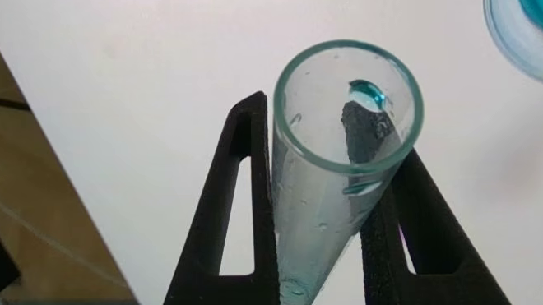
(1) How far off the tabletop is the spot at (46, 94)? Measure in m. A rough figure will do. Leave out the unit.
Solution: 0.00
